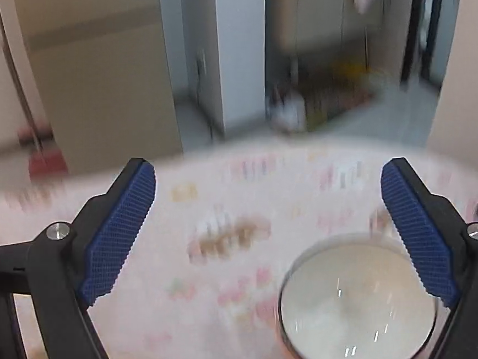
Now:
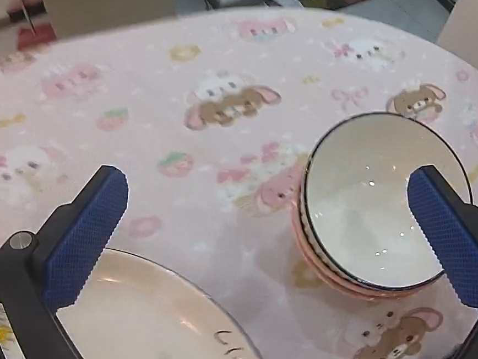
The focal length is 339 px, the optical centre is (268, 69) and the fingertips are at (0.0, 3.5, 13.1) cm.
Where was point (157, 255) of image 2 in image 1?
out of view
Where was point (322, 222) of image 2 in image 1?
[303, 332]
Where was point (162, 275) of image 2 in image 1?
out of view
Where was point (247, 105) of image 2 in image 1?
[242, 236]
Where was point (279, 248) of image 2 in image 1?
[276, 354]
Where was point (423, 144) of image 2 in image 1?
[397, 264]
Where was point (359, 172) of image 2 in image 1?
[339, 289]
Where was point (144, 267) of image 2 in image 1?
out of view
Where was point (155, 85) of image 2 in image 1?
[160, 222]
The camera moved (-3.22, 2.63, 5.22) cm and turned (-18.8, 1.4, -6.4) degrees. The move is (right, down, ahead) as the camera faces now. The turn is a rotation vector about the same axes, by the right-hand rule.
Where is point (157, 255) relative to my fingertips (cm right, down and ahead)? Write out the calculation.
Match in image 1: out of view, so can't triangulate
Estimated depth ≈ 21.9 cm
Right of the camera ≈ -8.4 cm
Down from the camera ≈ 14.0 cm
From the fingertips = (right, down, depth) - fingertips = (-8.4, 14.0, 21.9) - (0.0, 3.5, 13.1) = (-8.4, 10.5, 8.8) cm
Between the fingers? no
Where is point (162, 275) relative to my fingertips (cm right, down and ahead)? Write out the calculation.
Match in image 1: out of view, so can't triangulate
Estimated depth ≈ 16.9 cm
Right of the camera ≈ -6.3 cm
Down from the camera ≈ 12.3 cm
From the fingertips = (right, down, depth) - fingertips = (-6.3, 12.3, 16.9) - (0.0, 3.5, 13.1) = (-6.3, 8.8, 3.8) cm
Between the fingers? no
